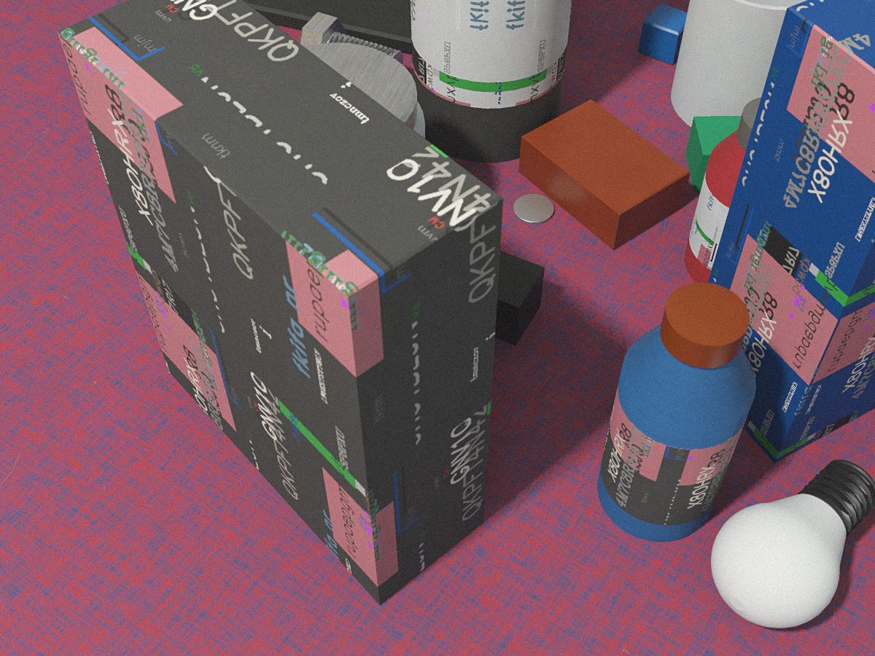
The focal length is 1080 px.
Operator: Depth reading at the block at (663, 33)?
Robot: ~668 millimeters.
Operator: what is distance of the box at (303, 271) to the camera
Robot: ~313 millimeters.
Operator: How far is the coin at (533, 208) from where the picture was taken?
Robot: ~597 millimeters.
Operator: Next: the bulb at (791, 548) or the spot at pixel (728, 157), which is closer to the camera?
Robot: The bulb at (791, 548).
